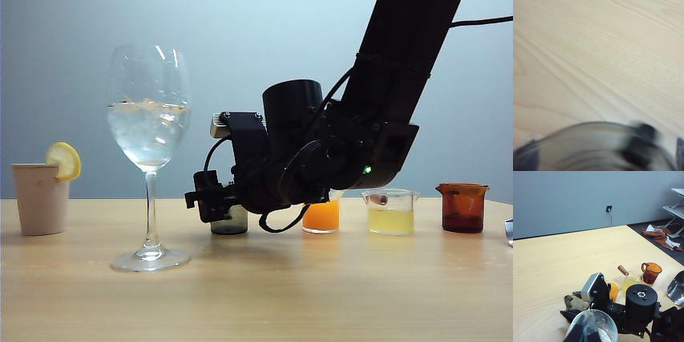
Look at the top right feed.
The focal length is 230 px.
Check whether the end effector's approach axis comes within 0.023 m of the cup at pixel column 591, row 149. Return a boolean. False
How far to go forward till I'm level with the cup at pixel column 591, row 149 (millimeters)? 26 mm.
